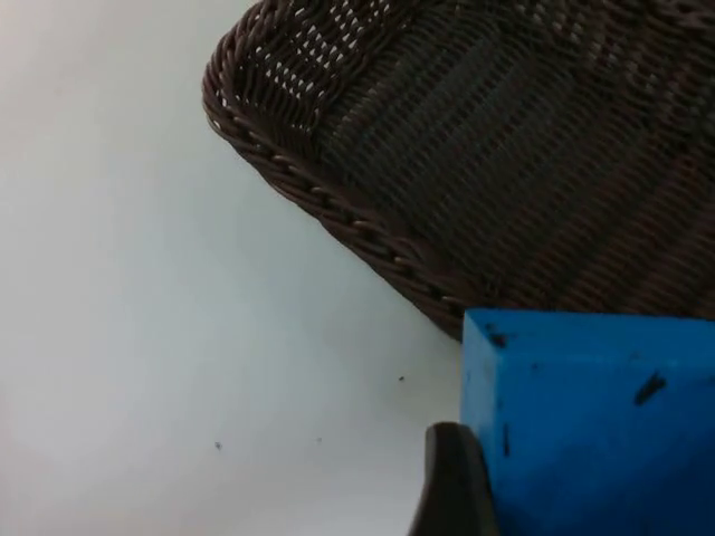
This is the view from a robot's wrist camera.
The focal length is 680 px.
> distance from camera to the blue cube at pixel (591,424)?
9.5 centimeters.
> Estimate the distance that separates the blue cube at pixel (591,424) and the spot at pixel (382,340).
23.9 centimeters.
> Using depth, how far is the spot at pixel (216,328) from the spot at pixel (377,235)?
10.5 centimeters.
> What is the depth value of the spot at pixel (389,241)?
28.4 centimeters.
